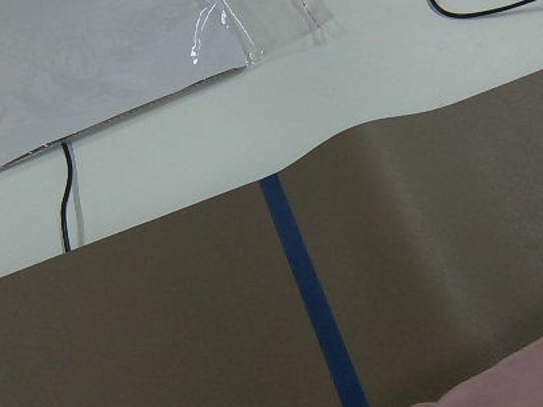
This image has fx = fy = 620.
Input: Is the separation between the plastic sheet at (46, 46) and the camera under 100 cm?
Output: yes
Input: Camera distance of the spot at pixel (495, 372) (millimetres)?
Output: Its depth is about 233 mm.
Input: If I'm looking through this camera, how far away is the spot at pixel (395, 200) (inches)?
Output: It's roughly 11.4 in from the lens.
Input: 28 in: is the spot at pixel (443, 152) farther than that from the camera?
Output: no
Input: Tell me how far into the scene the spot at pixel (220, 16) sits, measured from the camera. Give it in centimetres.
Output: I'd estimate 55.2 cm.
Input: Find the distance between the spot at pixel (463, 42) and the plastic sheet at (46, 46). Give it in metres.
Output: Around 0.361 m, point to point.
